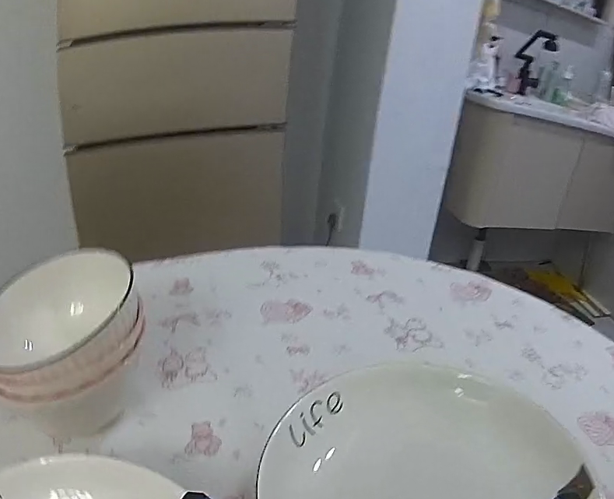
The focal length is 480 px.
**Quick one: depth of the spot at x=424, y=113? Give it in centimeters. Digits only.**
125.0

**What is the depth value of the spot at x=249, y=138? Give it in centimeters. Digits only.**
109.9

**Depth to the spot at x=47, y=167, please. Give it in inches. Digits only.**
57.2

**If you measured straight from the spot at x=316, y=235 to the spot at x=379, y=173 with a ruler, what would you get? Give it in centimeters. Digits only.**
57.4

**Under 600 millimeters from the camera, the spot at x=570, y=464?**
Yes.

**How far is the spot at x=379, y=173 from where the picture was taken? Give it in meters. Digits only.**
1.310

